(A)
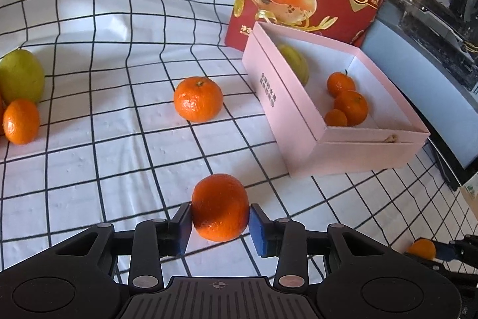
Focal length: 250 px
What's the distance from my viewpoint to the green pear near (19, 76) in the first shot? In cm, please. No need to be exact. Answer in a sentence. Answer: Along the camera's viewing axis, the green pear near (19, 76) in the first shot is 18 cm out.
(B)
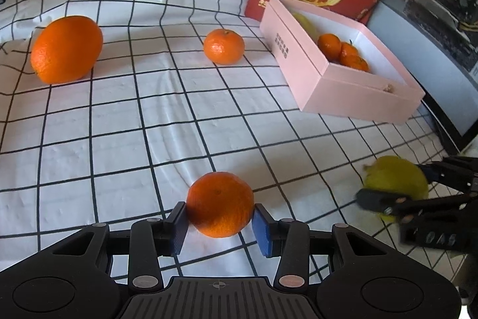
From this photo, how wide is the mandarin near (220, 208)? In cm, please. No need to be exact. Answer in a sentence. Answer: The width across the mandarin near (220, 208) works out to 4 cm.
